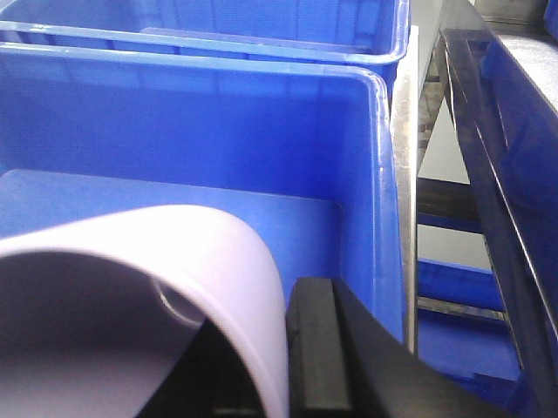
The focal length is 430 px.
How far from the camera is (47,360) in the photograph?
114mm

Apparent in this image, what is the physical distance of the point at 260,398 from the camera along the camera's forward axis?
0.254ft

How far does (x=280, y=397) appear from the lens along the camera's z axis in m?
0.08

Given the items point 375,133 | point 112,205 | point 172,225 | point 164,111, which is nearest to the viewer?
point 172,225

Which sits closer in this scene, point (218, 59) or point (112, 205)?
point (218, 59)

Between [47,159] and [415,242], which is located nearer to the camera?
[415,242]

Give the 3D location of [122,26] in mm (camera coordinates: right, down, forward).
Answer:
(-245, -262, 681)

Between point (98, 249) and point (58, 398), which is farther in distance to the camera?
point (58, 398)

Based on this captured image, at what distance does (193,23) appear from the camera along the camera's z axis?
0.73m

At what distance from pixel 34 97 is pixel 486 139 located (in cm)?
46.6

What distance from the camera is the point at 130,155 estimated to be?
0.47 m

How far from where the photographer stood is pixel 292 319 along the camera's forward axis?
0.333 ft

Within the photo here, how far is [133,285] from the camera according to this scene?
6.11 inches

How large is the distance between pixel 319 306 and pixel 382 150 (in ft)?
0.72

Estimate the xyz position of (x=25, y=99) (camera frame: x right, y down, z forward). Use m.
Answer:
(-0.249, -0.093, 0.428)

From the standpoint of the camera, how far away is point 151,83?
39.5 centimetres

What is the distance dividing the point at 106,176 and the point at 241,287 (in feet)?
1.46

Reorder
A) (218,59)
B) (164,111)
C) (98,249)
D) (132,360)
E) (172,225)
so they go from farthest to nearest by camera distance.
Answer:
(164,111)
(218,59)
(132,360)
(172,225)
(98,249)

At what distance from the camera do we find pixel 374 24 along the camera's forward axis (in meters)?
0.67

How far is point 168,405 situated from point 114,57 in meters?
0.37

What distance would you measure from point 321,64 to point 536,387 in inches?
12.48

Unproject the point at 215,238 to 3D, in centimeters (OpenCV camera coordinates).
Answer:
(-1.6, 1.1, 10.9)

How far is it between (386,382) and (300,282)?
1.81 inches
